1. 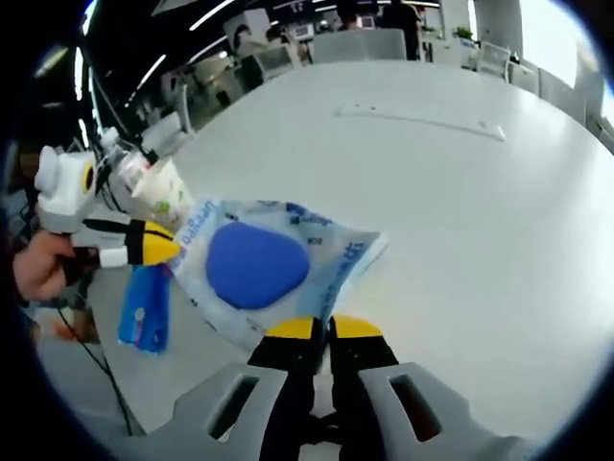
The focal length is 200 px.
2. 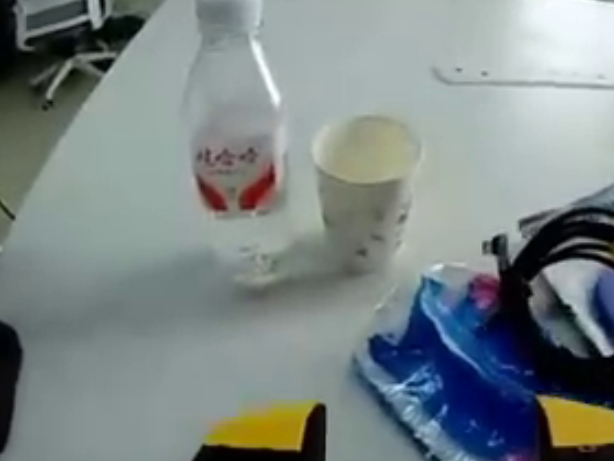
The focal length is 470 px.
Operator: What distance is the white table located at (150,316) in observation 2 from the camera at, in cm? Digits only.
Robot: 28.4
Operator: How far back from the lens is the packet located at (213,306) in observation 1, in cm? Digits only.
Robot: 15.5
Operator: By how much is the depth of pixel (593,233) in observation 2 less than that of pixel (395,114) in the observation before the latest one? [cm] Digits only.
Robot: 4.4
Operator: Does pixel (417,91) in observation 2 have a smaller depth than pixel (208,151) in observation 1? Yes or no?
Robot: No
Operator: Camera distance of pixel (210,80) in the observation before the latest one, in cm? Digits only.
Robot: 309.0
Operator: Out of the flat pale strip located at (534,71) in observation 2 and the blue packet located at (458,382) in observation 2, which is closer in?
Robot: blue packet
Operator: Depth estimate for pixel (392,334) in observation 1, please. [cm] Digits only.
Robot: 11.6
